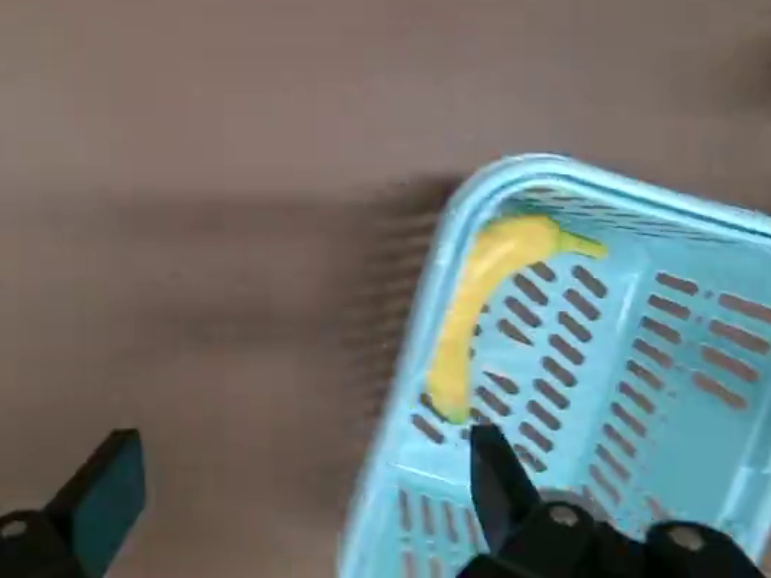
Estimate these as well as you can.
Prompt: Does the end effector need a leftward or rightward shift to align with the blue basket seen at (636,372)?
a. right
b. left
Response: a

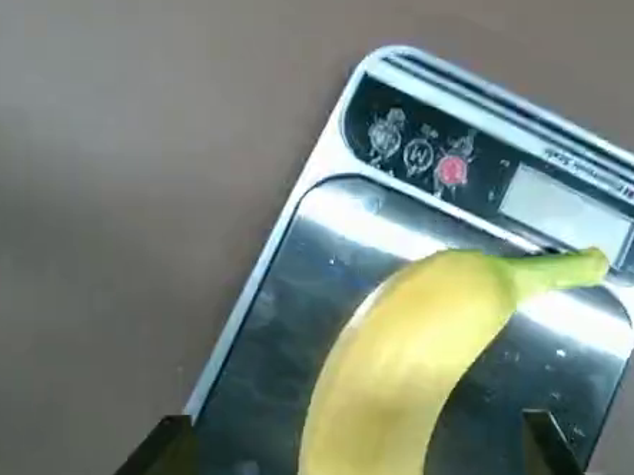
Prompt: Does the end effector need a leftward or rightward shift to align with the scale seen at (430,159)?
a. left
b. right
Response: b

